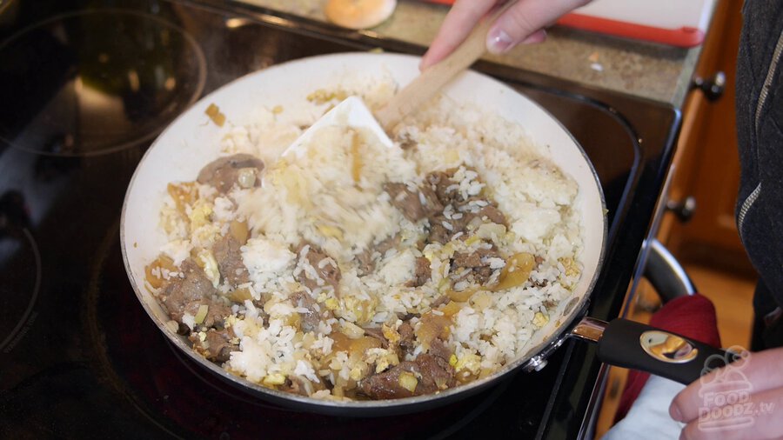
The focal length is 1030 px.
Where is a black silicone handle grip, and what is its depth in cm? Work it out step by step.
Location: (636, 356)
Opposite edges: (599, 340), (735, 359)
Size in pixels = sqrt((735 - 599)**2 + (359 - 340)**2) = 137 px
Actual size ~ 7.5 cm
Distance from the camera = focal length * actual size / size in pixels = 1030 * 7.5 / 137 = 56.4 cm
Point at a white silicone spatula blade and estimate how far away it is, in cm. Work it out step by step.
Location: (343, 119)
Opposite edges: (283, 152), (374, 116)
Size in pixels = sqrt((374 - 283)**2 + (152 - 116)**2) = 98 px
Actual size ~ 6.8 cm
Distance from the camera = focal length * actual size / size in pixels = 1030 * 6.8 / 98 = 71.5 cm
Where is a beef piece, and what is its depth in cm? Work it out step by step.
Location: (420, 369)
Opposite edges: (360, 389), (453, 370)
Size in pixels = sqrt((453 - 360)**2 + (389 - 370)**2) = 95 px
Actual size ~ 5.6 cm
Distance from the camera = focal length * actual size / size in pixels = 1030 * 5.6 / 95 = 60.7 cm
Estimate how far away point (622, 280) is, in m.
0.670
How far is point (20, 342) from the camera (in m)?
0.649
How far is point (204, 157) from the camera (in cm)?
73.2
